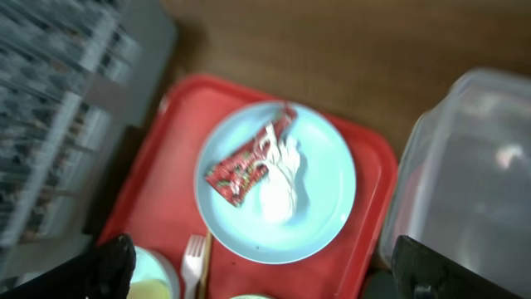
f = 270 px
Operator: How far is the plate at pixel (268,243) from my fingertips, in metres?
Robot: Distance is 0.232 m.
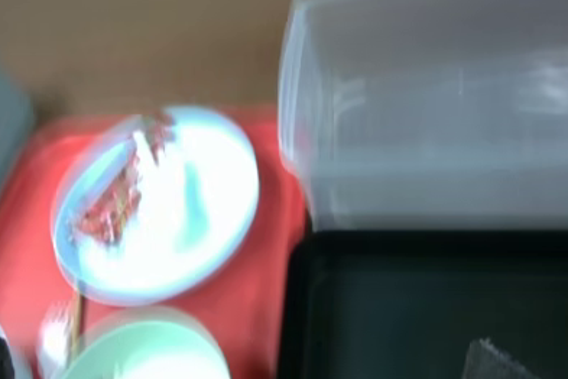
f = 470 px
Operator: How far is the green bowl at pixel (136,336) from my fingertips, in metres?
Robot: Distance is 0.234 m.
